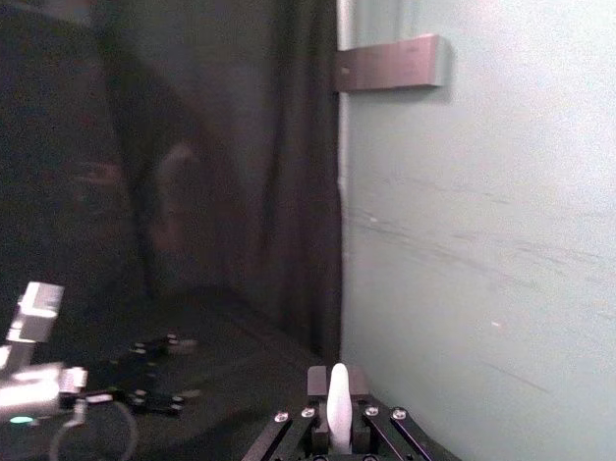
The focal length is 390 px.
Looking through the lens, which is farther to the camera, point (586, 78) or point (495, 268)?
point (495, 268)

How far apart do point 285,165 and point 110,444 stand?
25.83 inches

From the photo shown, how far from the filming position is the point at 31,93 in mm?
700

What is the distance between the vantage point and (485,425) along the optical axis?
0.80 meters

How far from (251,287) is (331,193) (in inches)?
12.77

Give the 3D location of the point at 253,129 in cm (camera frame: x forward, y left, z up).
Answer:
(90.5, 12.6, 23.5)

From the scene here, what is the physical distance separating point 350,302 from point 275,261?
236mm

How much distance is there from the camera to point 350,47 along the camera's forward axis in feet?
2.88

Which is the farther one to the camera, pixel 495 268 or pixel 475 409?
pixel 475 409

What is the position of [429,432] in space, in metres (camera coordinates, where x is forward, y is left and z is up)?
(0.915, -0.292, -0.484)

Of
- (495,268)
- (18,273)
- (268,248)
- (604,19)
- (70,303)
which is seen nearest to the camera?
(604,19)

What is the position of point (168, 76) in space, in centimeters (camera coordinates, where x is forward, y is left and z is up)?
(80.5, 29.1, 32.1)

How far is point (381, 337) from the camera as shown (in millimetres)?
987

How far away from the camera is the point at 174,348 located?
1.698 ft

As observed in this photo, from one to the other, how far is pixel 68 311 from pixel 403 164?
31.34 inches

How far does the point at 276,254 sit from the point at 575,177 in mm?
661

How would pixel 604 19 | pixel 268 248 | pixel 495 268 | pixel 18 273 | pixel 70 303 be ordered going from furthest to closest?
pixel 268 248
pixel 70 303
pixel 18 273
pixel 495 268
pixel 604 19

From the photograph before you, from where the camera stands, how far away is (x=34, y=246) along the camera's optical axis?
0.77 metres

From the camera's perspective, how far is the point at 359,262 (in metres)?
1.00

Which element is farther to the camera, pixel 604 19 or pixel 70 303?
pixel 70 303

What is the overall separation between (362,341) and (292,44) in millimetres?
767

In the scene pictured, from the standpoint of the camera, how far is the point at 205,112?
86.0 centimetres

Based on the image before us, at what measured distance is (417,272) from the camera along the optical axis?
865 mm
